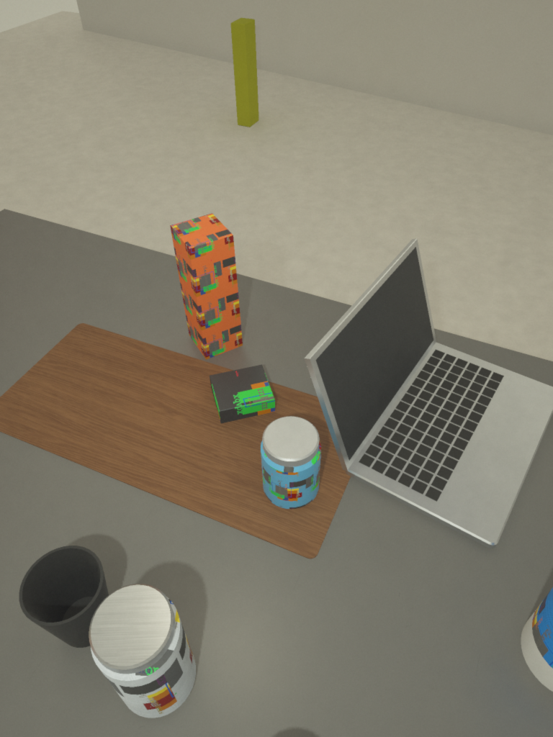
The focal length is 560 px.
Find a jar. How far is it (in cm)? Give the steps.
Position in the image: (142, 650)
Endpoints: (98, 667), (186, 635)
Size in pixels = sqrt((186 - 98)**2 + (667 - 635)**2) = 94 px
Actual size ~ 7.8 cm
Distance = focal length * actual size / size in pixels = 560 * 7.8 / 94 = 46.5 cm
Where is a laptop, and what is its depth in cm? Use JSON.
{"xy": [425, 409], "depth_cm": 81.5}
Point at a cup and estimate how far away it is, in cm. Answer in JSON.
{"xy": [64, 593], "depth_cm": 61.8}
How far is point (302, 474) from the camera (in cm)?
66.1
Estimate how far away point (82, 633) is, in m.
0.57
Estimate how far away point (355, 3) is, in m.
3.52
